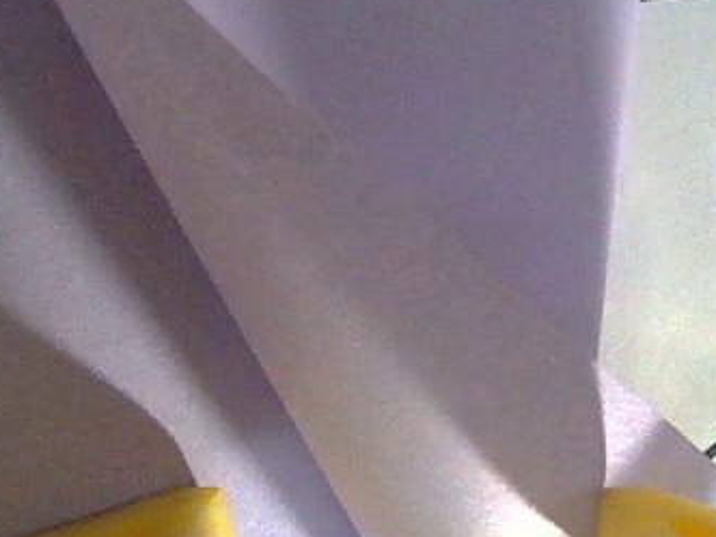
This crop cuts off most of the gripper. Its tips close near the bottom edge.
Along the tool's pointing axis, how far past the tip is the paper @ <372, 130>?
about 0.020 meters

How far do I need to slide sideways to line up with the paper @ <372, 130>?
left by 0.004 meters

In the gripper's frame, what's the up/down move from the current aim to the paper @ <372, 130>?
up by 0.039 meters

